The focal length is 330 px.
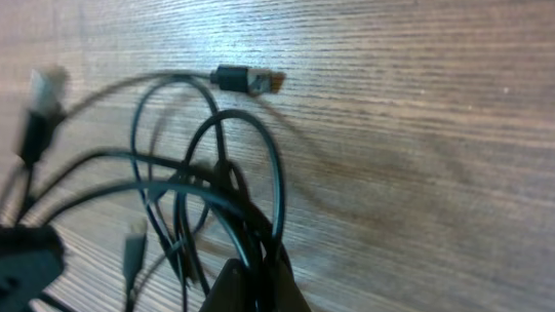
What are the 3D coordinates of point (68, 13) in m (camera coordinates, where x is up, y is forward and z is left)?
(0.116, 0.258, 0.170)

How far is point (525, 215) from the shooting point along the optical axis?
13.5cm

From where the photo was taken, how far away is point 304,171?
17.8 centimetres

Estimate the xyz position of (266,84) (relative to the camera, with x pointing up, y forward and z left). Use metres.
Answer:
(0.039, 0.182, 0.006)

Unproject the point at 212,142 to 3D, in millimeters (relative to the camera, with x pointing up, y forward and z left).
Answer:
(9, 204, 40)

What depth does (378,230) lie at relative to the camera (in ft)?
0.537

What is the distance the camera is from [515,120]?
13.3cm

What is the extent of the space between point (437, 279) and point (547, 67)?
9.6 centimetres

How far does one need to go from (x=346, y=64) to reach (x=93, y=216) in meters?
0.241

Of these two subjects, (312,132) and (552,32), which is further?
(312,132)

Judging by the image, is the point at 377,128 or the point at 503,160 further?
the point at 377,128

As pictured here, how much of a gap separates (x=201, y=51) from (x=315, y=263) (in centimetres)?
13.9

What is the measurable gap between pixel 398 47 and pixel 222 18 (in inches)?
3.92

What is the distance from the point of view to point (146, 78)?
22.5cm

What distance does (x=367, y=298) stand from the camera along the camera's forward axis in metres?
0.170

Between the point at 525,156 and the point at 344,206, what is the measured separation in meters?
0.077

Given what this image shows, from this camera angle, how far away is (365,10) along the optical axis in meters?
0.153

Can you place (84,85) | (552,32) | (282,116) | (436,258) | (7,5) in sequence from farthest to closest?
1. (7,5)
2. (84,85)
3. (282,116)
4. (436,258)
5. (552,32)

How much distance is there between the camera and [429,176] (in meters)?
0.150

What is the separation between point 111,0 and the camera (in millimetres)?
232

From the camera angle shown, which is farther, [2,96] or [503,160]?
[2,96]

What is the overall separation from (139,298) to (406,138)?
234mm

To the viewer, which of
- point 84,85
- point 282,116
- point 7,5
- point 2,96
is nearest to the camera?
point 282,116
